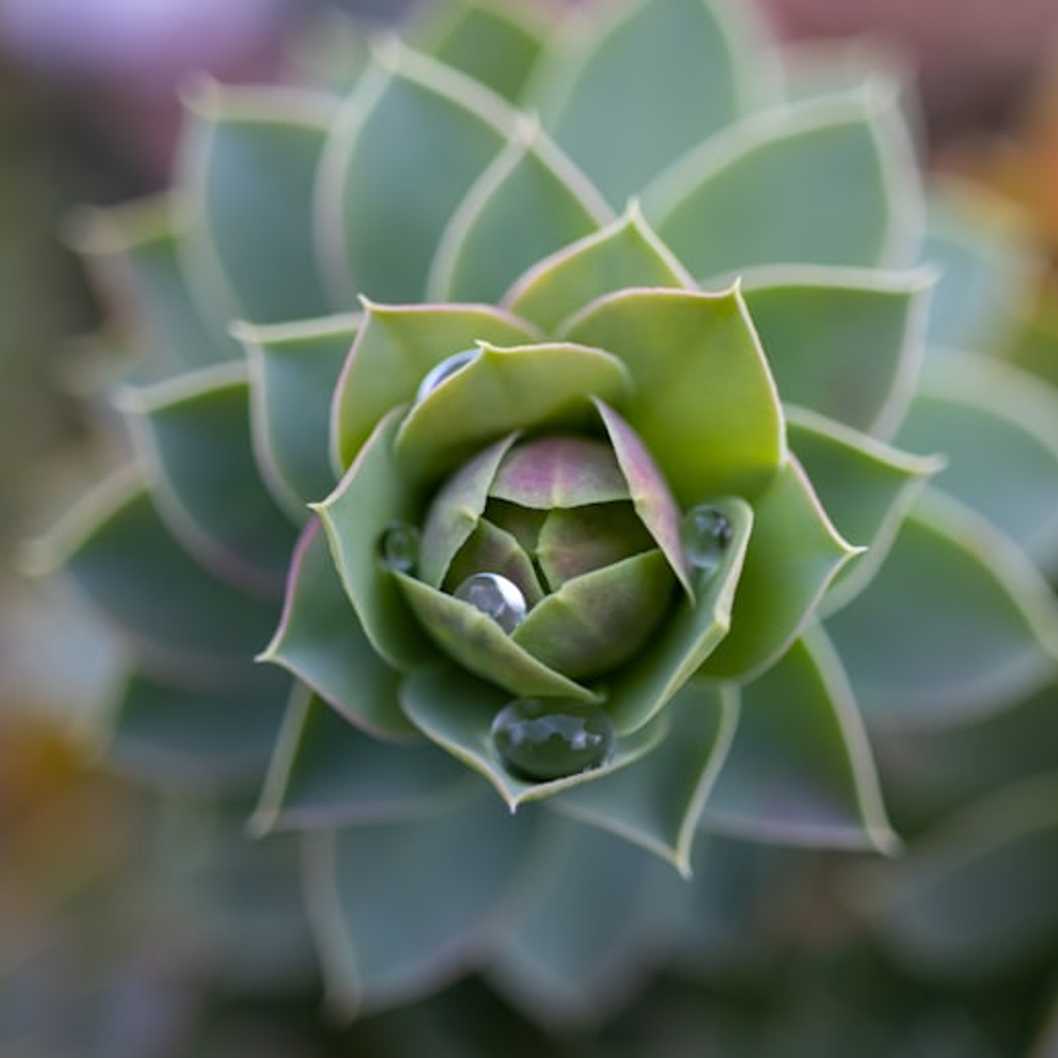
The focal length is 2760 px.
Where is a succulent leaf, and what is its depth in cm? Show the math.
Position in the image: (473, 735)
Edges: (402, 702), (623, 770)
Size in the image = √((623 − 402)² + (770 − 702)²) = 231 px
Real size ≈ 1.0 cm
Distance = focal length × real size ÷ size in the image = 2760 × 1.0 ÷ 231 = 11.9 cm
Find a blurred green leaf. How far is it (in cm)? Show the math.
Position in the image: (795, 191)
Edges: (649, 217), (911, 170)
Size in the image = √((911 − 649)² + (217 − 170)²) = 266 px
Real size ≈ 1.3 cm
Distance = focal length × real size ÷ size in the image = 2760 × 1.3 ÷ 266 = 13.5 cm
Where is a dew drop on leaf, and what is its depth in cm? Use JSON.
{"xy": [551, 737], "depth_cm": 11.7}
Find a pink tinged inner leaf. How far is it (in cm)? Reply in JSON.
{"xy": [647, 492], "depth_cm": 11.6}
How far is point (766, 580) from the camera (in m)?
0.119
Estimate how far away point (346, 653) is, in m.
0.121
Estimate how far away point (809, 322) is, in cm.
12.7
